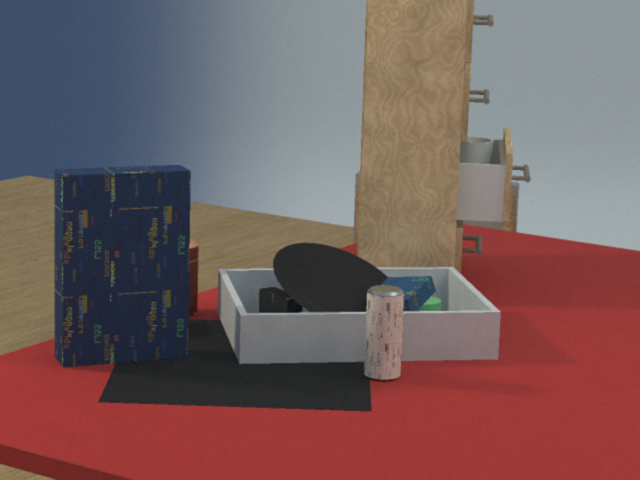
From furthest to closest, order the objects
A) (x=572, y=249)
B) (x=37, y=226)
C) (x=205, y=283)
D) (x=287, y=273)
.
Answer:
(x=37, y=226) → (x=205, y=283) → (x=572, y=249) → (x=287, y=273)

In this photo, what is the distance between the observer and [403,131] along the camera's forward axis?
2.92 m

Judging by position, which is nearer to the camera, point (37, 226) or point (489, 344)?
point (489, 344)

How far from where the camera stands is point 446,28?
287.6 cm

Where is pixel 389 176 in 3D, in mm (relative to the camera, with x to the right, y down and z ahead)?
(118, -108, 2937)

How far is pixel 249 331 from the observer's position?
2577mm

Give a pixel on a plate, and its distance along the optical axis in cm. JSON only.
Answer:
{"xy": [325, 277], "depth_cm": 276.2}

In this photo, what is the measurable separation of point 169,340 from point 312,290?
0.26m

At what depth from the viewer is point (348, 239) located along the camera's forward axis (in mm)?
7671

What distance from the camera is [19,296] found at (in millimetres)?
6492

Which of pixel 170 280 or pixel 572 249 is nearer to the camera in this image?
pixel 170 280

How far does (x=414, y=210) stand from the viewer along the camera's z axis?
294.5 centimetres

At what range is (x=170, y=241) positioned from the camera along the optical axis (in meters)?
2.56

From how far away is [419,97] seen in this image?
2904 millimetres

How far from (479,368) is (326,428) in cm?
38.4

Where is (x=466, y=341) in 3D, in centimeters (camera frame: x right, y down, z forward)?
(22.4, 15.5, 263.9)

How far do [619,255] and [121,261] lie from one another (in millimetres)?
1241

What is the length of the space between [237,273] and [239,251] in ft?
14.81
